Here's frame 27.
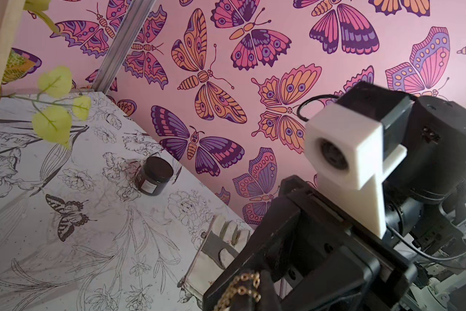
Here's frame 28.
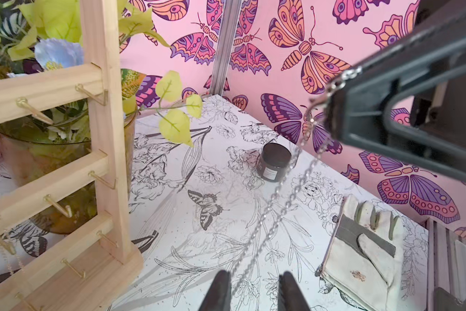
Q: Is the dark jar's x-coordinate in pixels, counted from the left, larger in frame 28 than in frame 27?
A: Yes.
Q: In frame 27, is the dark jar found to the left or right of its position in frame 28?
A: Left.
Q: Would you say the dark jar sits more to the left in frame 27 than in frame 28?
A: Yes.
